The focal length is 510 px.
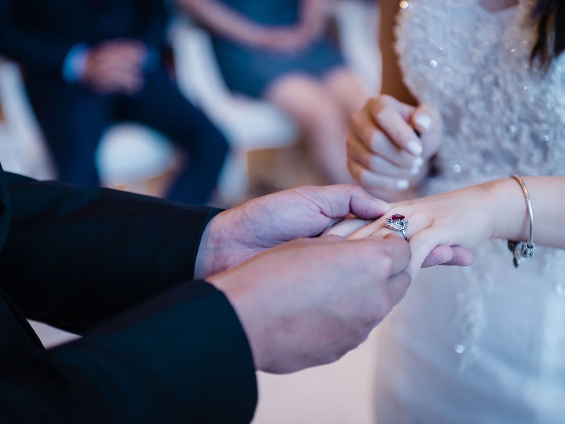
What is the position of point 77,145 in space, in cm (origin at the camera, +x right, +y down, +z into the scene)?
(-91, -30, 226)

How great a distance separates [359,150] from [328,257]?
420 millimetres

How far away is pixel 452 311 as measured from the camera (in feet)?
3.34

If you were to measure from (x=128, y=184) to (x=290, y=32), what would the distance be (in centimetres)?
130

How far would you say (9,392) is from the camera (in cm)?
47

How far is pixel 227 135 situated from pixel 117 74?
2.07 ft

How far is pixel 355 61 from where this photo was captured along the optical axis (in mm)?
3310

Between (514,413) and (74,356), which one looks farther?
(514,413)

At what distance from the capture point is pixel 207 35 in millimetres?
2815

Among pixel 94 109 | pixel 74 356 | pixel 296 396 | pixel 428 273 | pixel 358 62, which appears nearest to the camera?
pixel 74 356

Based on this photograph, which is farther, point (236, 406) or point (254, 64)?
point (254, 64)

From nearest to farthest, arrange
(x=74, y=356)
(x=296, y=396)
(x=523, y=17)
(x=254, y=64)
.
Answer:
(x=74, y=356), (x=523, y=17), (x=296, y=396), (x=254, y=64)

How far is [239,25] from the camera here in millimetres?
2816

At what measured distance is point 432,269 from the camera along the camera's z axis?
1.04 meters

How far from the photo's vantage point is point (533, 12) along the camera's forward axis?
2.61ft

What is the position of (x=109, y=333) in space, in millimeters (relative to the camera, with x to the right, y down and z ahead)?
(-171, 119, 504)

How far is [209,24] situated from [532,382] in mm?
2445

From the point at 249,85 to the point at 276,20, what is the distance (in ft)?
1.69

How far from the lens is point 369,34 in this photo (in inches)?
135

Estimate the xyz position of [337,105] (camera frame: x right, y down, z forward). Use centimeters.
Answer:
(31, -60, 287)

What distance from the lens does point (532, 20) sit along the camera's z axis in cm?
81

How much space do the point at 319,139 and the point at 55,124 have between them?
1.32 metres
